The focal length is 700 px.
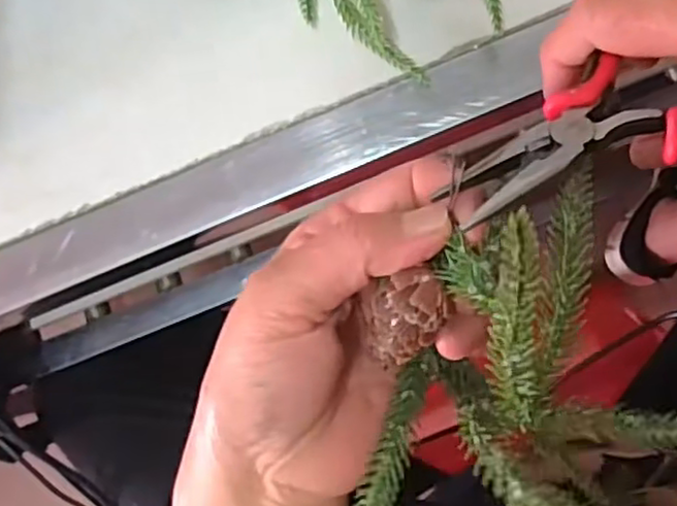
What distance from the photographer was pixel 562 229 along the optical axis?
189 mm

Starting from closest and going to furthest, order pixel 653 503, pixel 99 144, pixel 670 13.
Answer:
pixel 670 13, pixel 653 503, pixel 99 144

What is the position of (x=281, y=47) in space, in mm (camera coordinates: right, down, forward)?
(-25, -93, 313)

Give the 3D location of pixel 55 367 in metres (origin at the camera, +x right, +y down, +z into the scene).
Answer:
(-0.211, 0.085, 0.560)

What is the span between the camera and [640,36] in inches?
7.54

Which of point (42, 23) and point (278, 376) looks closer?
point (278, 376)

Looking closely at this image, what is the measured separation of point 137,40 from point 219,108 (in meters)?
0.05

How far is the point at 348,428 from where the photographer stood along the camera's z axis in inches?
8.99

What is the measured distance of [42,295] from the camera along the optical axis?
32.8cm

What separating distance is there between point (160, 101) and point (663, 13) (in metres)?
0.22

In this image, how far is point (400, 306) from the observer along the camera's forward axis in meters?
0.20

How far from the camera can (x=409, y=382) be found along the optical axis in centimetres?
23.2

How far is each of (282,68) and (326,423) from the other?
165 mm

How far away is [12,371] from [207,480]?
1.219ft

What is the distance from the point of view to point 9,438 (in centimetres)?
53.0

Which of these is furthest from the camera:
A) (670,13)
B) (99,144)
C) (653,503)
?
(99,144)

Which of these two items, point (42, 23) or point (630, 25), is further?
point (42, 23)

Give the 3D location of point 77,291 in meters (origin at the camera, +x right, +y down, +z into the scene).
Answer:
(-0.115, 0.016, 0.329)

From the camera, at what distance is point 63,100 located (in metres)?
0.33

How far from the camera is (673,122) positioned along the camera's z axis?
18.4 centimetres

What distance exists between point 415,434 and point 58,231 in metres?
0.19

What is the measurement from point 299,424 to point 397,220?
70 millimetres
